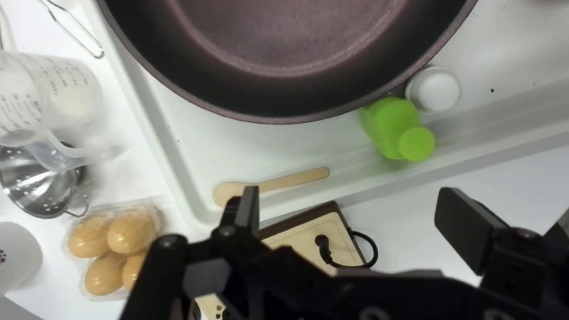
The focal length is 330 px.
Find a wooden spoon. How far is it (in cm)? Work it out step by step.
Location: (271, 182)
Edge pixels: (213, 198), (320, 167)
Apparent size = sqrt((320 - 213)**2 + (198 - 167)**2) = 111 px
Real size ~ 12.3 cm
Distance from the camera = focal length * real size / apparent size = 330 * 12.3 / 111 = 36.6 cm
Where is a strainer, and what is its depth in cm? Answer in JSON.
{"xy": [39, 186], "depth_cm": 35.8}
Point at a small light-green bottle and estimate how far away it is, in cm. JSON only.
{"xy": [393, 122], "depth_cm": 22.5}
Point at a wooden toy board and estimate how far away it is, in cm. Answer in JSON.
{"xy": [306, 235], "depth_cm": 32.4}
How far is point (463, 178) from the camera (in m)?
0.313
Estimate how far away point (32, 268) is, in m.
0.417
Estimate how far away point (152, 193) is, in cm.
37.9
